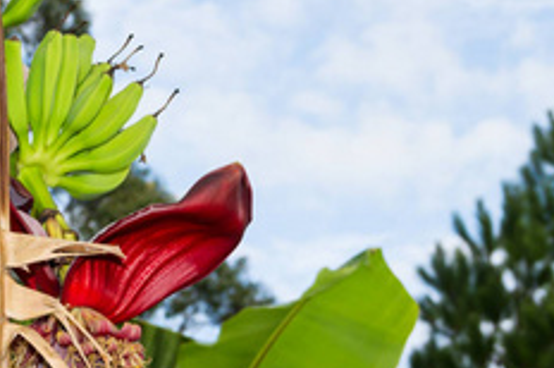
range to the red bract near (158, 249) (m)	1.477
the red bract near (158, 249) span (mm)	189
